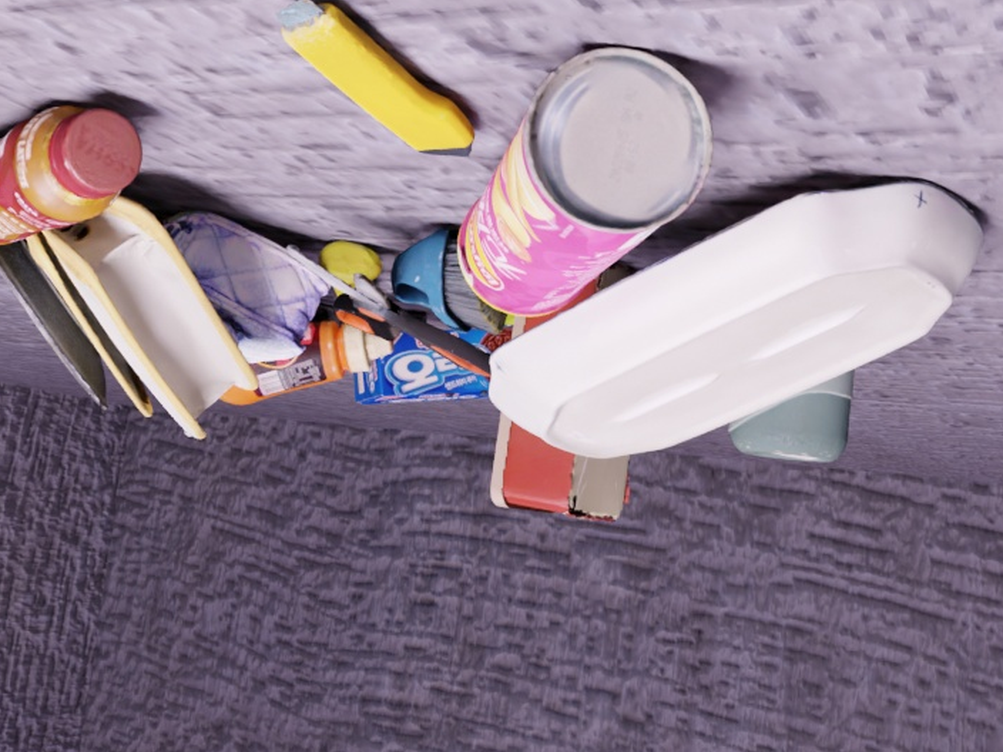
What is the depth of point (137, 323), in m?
0.790
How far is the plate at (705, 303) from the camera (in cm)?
67.8
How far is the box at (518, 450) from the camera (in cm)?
86.6
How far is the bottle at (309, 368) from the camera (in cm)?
105.6
